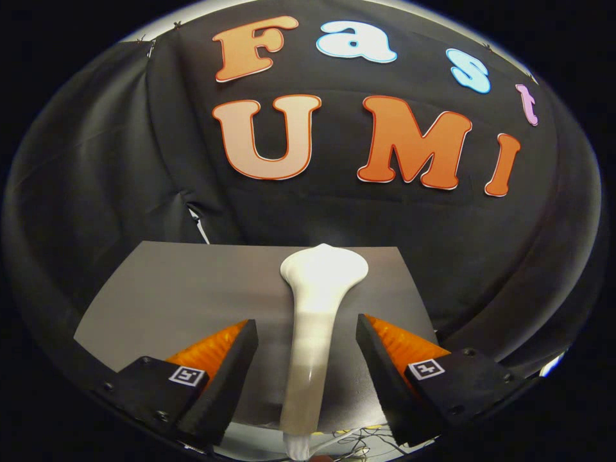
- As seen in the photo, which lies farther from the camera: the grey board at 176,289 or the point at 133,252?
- The point at 133,252.
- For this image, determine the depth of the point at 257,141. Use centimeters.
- 61.9 cm.
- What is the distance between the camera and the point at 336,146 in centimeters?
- 58.8 cm.
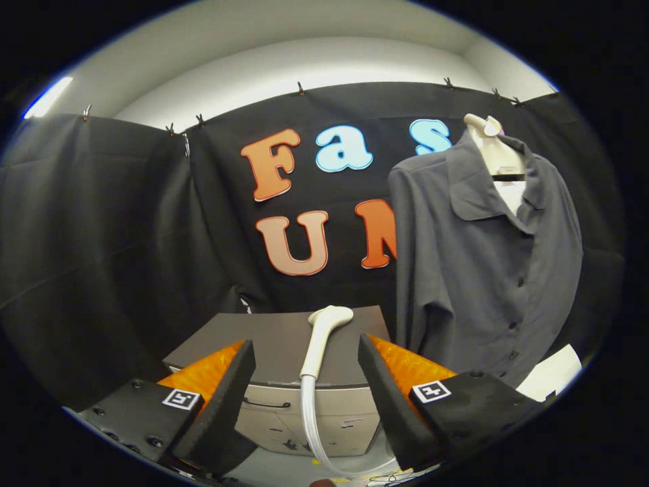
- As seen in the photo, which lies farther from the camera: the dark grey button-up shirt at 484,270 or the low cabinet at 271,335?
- The low cabinet.
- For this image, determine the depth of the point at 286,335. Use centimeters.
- 51.3 cm.
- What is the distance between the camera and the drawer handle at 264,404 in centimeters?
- 35.6 cm.
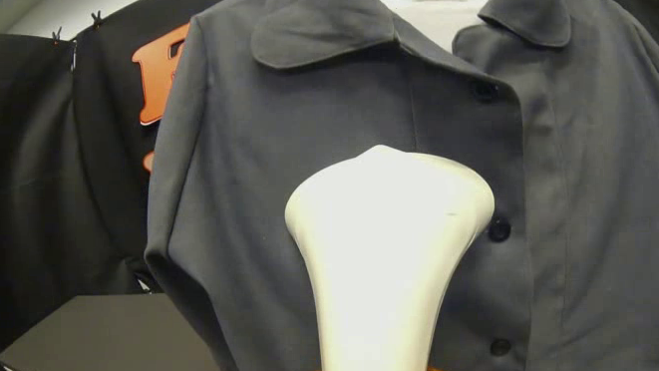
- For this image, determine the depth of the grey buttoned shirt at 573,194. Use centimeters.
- 17.1 cm.
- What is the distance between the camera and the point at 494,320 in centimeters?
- 17.8 cm.
